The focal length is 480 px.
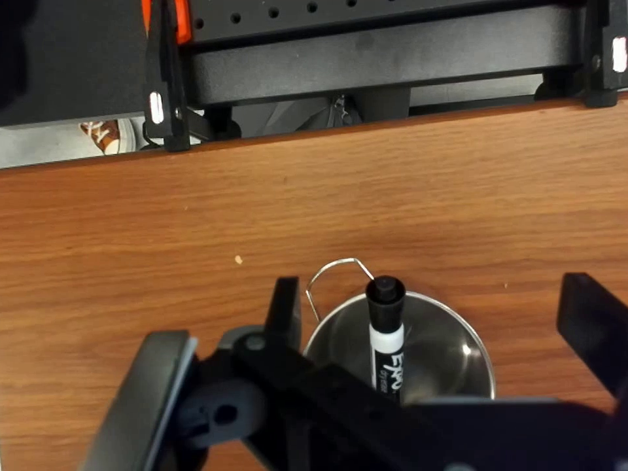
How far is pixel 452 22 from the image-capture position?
0.31 m

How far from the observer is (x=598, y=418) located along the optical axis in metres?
0.09

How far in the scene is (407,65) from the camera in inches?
12.51

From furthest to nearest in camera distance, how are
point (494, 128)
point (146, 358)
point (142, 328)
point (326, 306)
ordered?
point (142, 328) → point (326, 306) → point (494, 128) → point (146, 358)

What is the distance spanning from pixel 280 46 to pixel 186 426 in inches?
11.44

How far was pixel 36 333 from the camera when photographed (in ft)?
1.18

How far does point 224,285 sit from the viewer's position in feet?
1.09

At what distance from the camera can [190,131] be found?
1.151 ft

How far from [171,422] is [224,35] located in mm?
295

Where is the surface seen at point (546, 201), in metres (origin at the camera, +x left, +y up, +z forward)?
(-0.145, 0.021, 0.290)

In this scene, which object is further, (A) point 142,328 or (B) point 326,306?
(A) point 142,328

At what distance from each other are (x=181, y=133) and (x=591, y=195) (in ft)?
0.87

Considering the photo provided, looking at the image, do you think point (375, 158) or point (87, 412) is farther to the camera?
point (87, 412)

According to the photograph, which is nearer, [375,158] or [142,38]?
[375,158]

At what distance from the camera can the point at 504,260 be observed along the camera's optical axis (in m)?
0.30

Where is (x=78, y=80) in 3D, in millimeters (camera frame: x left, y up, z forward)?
(169, 112, 361)

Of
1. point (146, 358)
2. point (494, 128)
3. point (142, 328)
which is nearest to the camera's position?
point (146, 358)

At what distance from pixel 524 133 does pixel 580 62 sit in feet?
0.20

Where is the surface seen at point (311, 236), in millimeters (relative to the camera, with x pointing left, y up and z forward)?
(1, -1, 320)

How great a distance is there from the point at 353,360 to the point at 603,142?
0.20 m

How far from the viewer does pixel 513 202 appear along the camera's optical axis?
0.29m

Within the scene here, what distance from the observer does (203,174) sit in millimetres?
331

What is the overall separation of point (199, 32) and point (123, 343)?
222 millimetres
